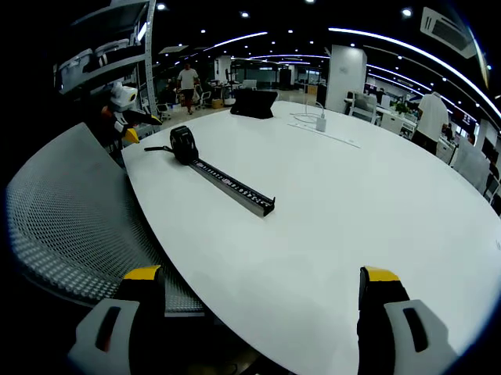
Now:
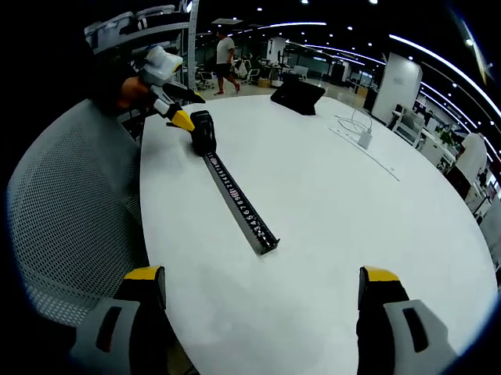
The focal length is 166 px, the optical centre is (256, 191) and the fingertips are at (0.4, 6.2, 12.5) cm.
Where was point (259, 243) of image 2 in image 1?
[259, 207]
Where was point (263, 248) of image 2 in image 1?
[263, 210]
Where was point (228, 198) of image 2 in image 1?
[223, 186]
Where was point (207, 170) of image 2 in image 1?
[195, 173]
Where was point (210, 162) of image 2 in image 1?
[196, 167]
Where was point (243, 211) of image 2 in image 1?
[238, 190]
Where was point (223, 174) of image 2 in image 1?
[212, 171]
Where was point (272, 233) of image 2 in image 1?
[267, 197]
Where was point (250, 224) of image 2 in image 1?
[247, 196]
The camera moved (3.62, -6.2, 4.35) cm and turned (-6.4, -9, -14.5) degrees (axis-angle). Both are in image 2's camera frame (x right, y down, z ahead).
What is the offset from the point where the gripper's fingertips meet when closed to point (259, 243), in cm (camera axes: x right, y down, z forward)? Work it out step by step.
Same point in image 1: (259, 207)
Lens distortion: small
Corrected for the turn = (259, 207) rotated by (6.4, 9, 14.5) degrees = (283, 192)
Parallax in y = 192 - 243 = -51 px
Pixels from centre = 192 - 191 = 1 px
Depth = (focal length · move down - pixels from centre · move ahead) / parallax = (166 · (-6.2) - 1 · 4.35) / (-51) = (-1029.2 - 4.35) / (-51) = -1033.55 / (-51) = 20.3 cm
Right of the camera ≈ 0.4 cm
Down from the camera ≈ 6.5 cm
Offset = (right, down, depth) - fingertips = (0.4, 6.5, 20.3) - (0.4, 6.2, 12.5) = (0.0, 0.3, 7.8) cm
Would the fingertips close on that exact spot? no
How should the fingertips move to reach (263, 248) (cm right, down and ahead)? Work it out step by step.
Same point in image 1: (263, 210)
Lens distortion: small
Corrected for the turn = (263, 210) rotated by (6.4, 9, 14.5) degrees = (286, 196)
Parallax in y = 196 - 248 = -52 px
Pixels from centre = 196 - 191 = 5 px
Depth = (focal length · move down - pixels from centre · move ahead) / parallax = (166 · (-6.2) - 5 · 4.35) / (-52) = (-1029.2 - 21.75) / (-52) = -1050.95 / (-52) = 20.2 cm
Right of the camera ≈ 0.9 cm
Down from the camera ≈ 7.1 cm
Offset = (right, down, depth) - fingertips = (0.9, 7.1, 20.2) - (0.4, 6.2, 12.5) = (0.5, 0.9, 7.7) cm
Would the fingertips close on that exact spot? no
